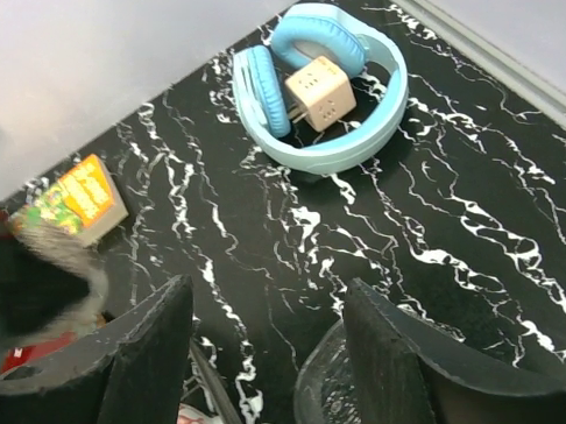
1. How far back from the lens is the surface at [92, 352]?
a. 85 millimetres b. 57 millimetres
a
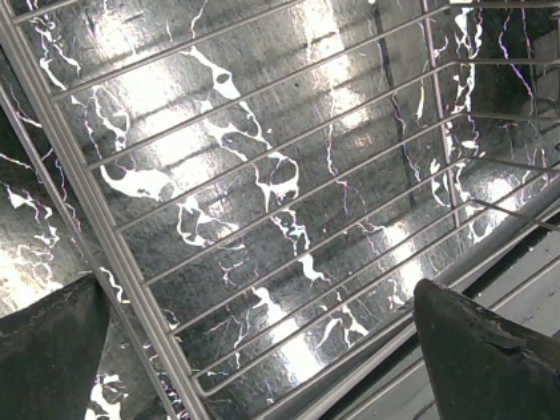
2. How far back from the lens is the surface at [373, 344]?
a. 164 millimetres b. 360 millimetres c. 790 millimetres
b
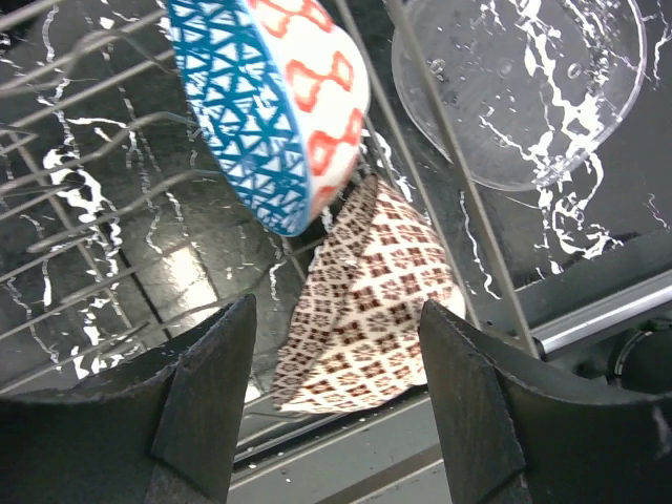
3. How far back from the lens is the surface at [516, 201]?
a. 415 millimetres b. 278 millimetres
b
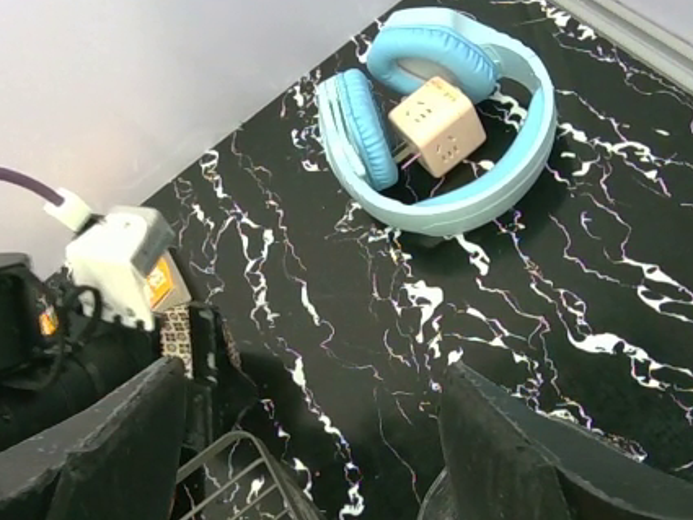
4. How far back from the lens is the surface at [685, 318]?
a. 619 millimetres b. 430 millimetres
b
